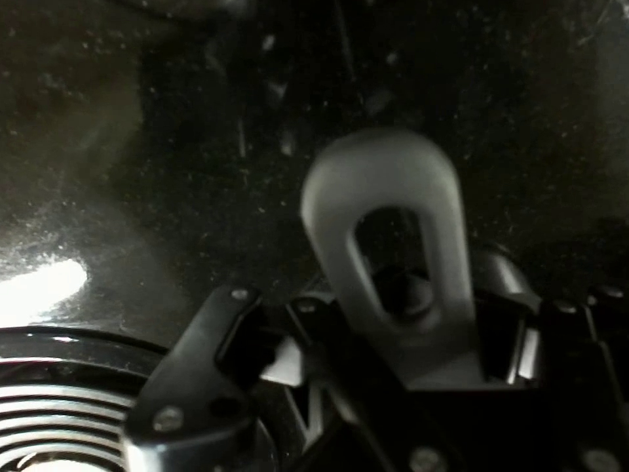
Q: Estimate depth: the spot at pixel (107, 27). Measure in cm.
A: 15.1
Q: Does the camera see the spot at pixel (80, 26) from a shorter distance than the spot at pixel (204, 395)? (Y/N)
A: N.
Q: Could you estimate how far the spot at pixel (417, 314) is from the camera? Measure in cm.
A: 12.5
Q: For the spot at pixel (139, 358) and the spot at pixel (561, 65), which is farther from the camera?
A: spot at pixel (139, 358)
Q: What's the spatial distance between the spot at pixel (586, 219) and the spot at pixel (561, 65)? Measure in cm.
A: 7.3
